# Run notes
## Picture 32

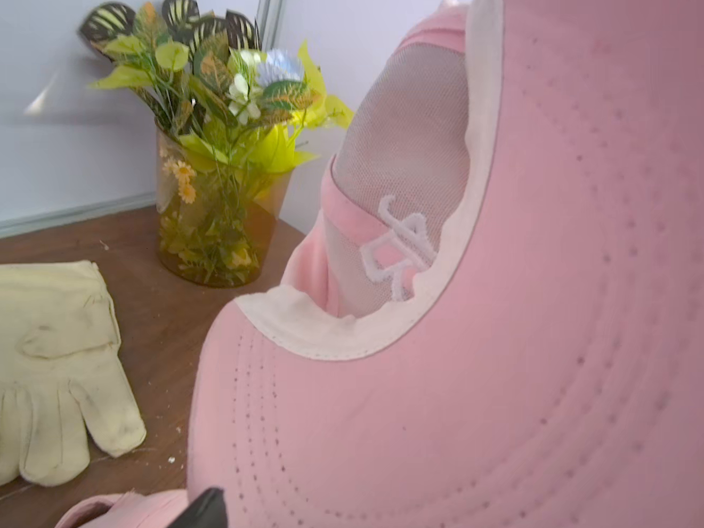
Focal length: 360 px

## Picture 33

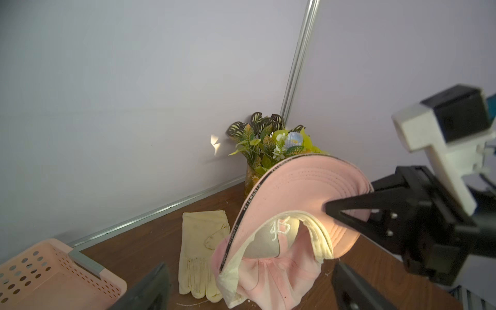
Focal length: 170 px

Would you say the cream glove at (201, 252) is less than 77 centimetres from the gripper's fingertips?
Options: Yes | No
Yes
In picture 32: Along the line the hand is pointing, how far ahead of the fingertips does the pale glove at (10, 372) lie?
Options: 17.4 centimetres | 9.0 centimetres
17.4 centimetres
